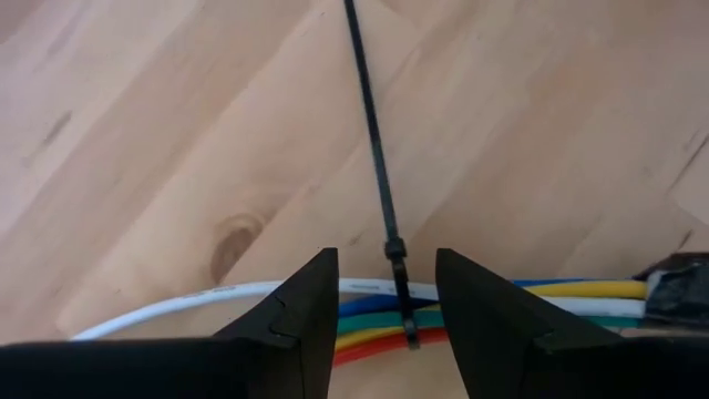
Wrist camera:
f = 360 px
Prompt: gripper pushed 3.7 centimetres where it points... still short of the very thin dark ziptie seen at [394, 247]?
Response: nope

